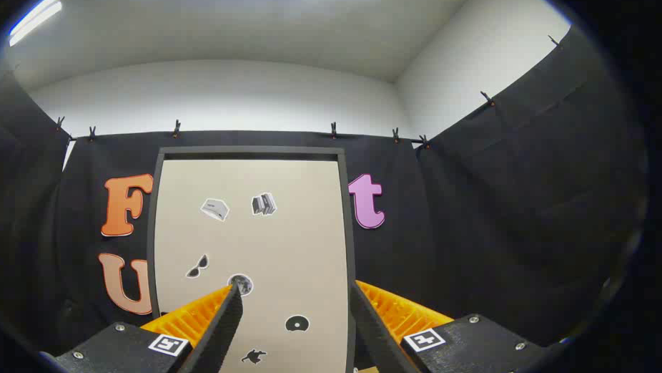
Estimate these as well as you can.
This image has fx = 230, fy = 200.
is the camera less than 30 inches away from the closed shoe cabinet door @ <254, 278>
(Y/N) Y.
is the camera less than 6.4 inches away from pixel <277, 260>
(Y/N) N.
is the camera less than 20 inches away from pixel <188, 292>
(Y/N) Y.
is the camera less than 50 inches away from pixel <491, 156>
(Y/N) Y.
